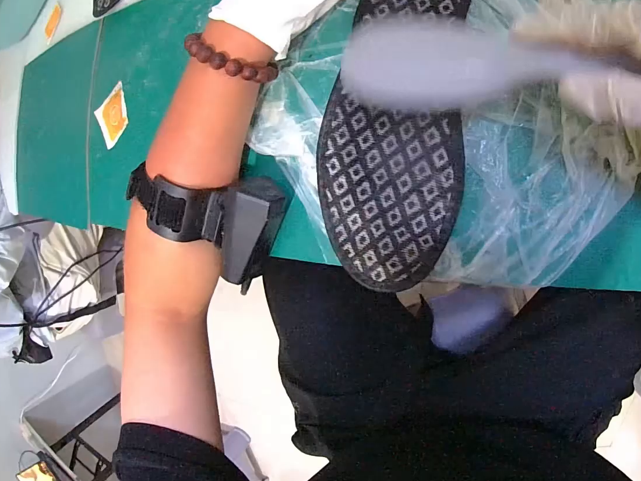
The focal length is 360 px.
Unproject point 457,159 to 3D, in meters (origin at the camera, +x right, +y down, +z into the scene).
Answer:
(0.078, -0.047, 0.190)

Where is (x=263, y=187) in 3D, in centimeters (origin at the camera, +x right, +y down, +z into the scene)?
(-3.6, -3.2, 21.7)

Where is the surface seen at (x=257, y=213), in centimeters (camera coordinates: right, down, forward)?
(-3.7, -1.5, 20.8)

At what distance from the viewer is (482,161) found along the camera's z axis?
19.0cm

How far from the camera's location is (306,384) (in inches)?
17.91

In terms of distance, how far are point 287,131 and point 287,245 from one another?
0.08m

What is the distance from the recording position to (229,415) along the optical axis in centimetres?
148.2

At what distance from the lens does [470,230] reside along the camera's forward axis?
0.20m

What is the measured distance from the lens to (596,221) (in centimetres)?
17.1

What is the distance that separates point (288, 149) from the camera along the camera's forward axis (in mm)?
231

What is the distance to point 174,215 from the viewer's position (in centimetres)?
20.8

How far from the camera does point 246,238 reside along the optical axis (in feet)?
0.71

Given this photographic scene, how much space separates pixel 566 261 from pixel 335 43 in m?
0.20

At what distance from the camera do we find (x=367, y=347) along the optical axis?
17.33 inches
